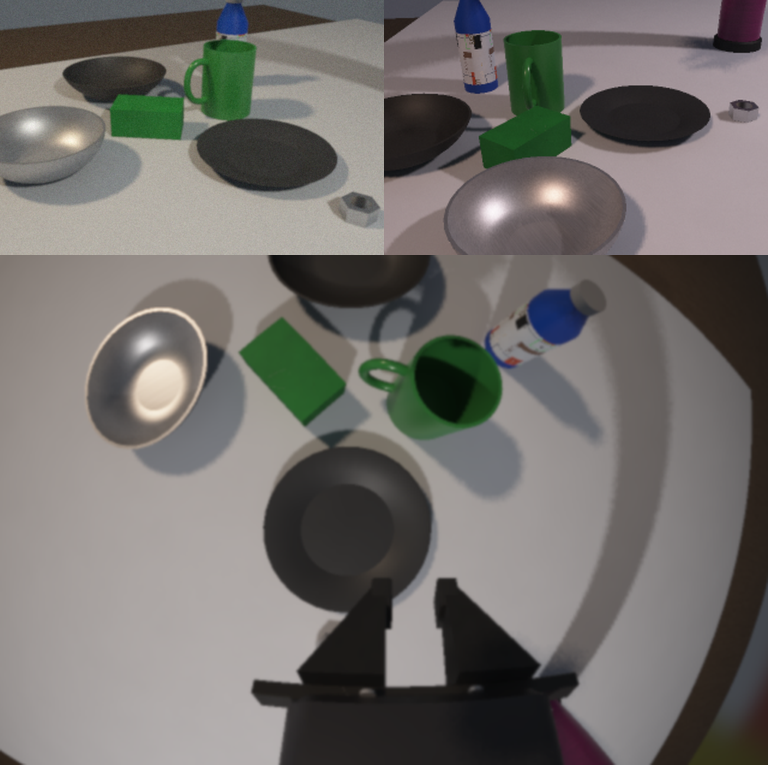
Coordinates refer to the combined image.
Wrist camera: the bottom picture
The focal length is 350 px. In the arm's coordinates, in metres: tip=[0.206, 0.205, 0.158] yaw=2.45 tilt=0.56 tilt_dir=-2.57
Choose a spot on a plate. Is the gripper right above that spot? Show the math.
Plate: pixel (345, 526)
Going straight down, the gripper lands at: (361, 523)
Offset right in the picture ≈ -0.016 m
Offset up in the picture ≈ -0.003 m
Picture right, in the arm's axes = (cos(yaw), sin(yaw)) = (cos(2.45), sin(2.45)) = (-0.770, 0.638)
Picture up, in the arm's axes = (-sin(yaw), cos(yaw)) = (-0.638, -0.770)
Move = offset right × picture right + offset up × picture up = -0.016 × (-0.770, 0.638) + (-0.003) × (-0.638, -0.770) = (0.014, -0.008) m
Goal = tip + move = (0.206, 0.205) + (0.014, -0.008) = (0.220, 0.197) m
Distance to move = √(0.014² + (-0.008)²) = 0.016 m
Lined up (within 0.02 m)? 0.016 < 0.02, so yes
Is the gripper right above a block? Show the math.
Block: pixel (293, 371)
Going straight down, the gripper lands at: (361, 523)
Offset right in the picture ≈ -0.064 m
Offset up in the picture ≈ 0.147 m
Picture right, in the arm's axes = (cos(yaw), sin(yaw)) = (cos(2.45), sin(2.45)) = (-0.770, 0.638)
Picture up, in the arm's axes = (-sin(yaw), cos(yaw)) = (-0.638, -0.770)
Move = offset right × picture right + offset up × picture up = -0.064 × (-0.770, 0.638) + 0.147 × (-0.638, -0.770) = (-0.045, -0.154) m
Goal = tip + move = (0.206, 0.205) + (-0.045, -0.154) = (0.161, 0.051) m
Distance to move = √((-0.045)² + (-0.154)²) = 0.160 m
Lined up (within 0.02 m)? 0.160 ≥ 0.02, so no
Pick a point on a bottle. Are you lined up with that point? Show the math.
Bottle: pixel (543, 323)
Going straight down, the gripper lands at: (361, 523)
Offset right in the picture ≈ 0.147 m
Offset up in the picture ≈ 0.188 m
Picture right, in the arm's axes = (cos(yaw), sin(yaw)) = (cos(2.45), sin(2.45)) = (-0.770, 0.638)
Picture up, in the arm's axes = (-sin(yaw), cos(yaw)) = (-0.638, -0.770)
Move = offset right × picture right + offset up × picture up = 0.147 × (-0.770, 0.638) + 0.188 × (-0.638, -0.770) = (-0.233, -0.051) m
Goal = tip + move = (0.206, 0.205) + (-0.233, -0.051) = (-0.027, 0.154) m
Distance to move = √((-0.233)² + (-0.051)²) = 0.239 m
Lined up (within 0.02 m)? 0.239 ≥ 0.02, so no
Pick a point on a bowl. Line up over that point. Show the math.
Bowl: pixel (146, 378)
Going straight down, the gripper lands at: (361, 523)
Offset right in the picture ≈ -0.235 m
Offset up in the picture ≈ 0.168 m
Picture right, in the arm's axes = (cos(yaw), sin(yaw)) = (cos(2.45), sin(2.45)) = (-0.770, 0.638)
Picture up, in the arm's axes = (-sin(yaw), cos(yaw)) = (-0.638, -0.770)
Move = offset right × picture right + offset up × picture up = -0.235 × (-0.770, 0.638) + 0.168 × (-0.638, -0.770) = (0.074, -0.279) m
Goal = tip + move = (0.206, 0.205) + (0.074, -0.279) = (0.280, -0.074) m
Distance to move = √(0.074² + (-0.279)²) = 0.289 m
Already lined up (within 0.02 m)? 0.289 ≥ 0.02, so no
